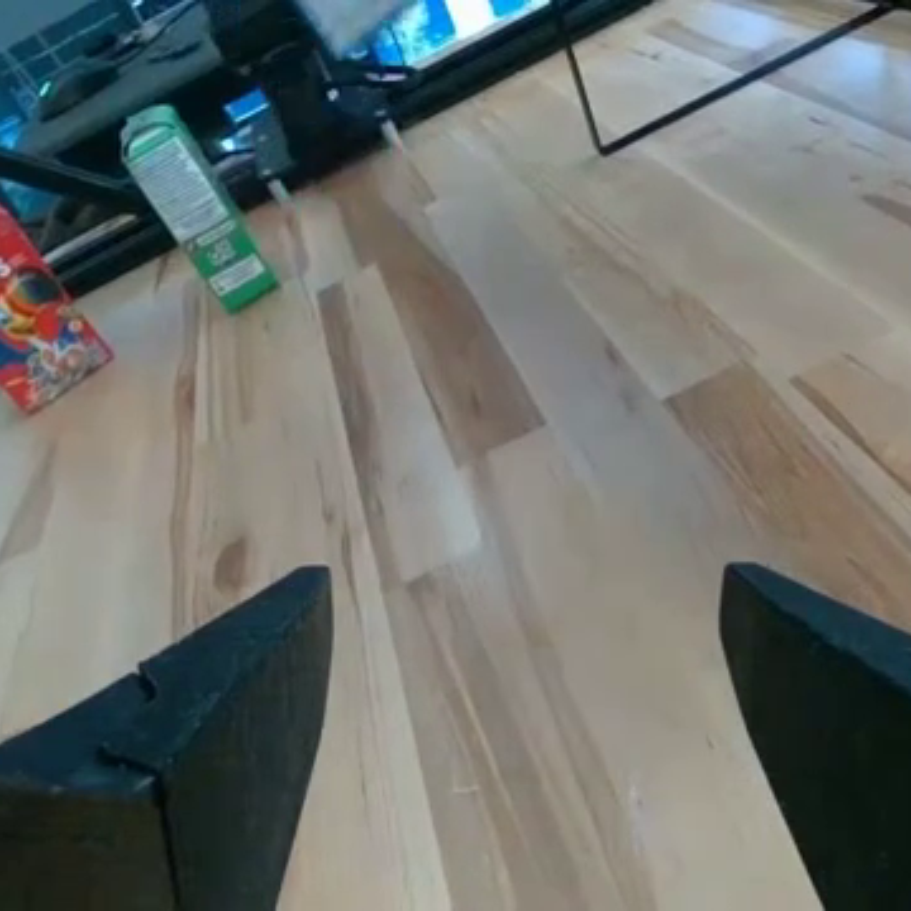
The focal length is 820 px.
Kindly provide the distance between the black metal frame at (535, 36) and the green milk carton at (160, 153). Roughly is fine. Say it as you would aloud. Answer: Thirty-eight centimetres
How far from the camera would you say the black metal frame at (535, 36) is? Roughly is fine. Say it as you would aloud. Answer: Seventy-two centimetres
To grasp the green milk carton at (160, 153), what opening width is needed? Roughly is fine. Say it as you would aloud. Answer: Four centimetres
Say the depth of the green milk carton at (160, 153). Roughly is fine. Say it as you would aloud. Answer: Fifty centimetres
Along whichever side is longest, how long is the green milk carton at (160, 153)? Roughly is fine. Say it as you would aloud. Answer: Fourteen centimetres
